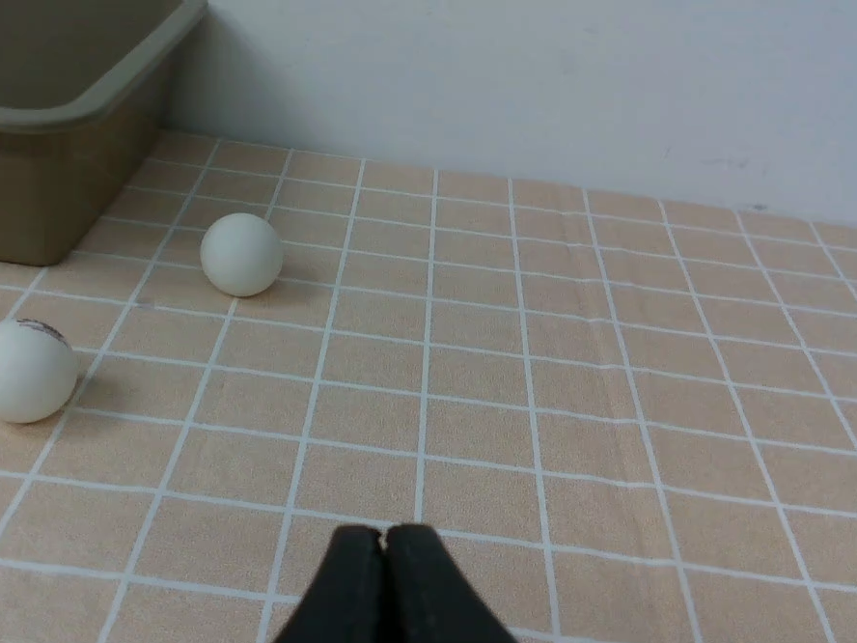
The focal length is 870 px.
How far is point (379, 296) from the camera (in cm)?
45.0
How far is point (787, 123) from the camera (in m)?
0.539
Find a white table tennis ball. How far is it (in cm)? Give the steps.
Position in the image: (239, 249)
Endpoints: (212, 225), (270, 283)
Size in pixels = sqrt((270 - 212)**2 + (283 - 225)**2) = 82 px
Actual size ~ 3.9 cm
Distance from the camera = focal length * actual size / size in pixels = 870 * 3.9 / 82 = 41.4 cm
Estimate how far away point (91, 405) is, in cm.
36.0
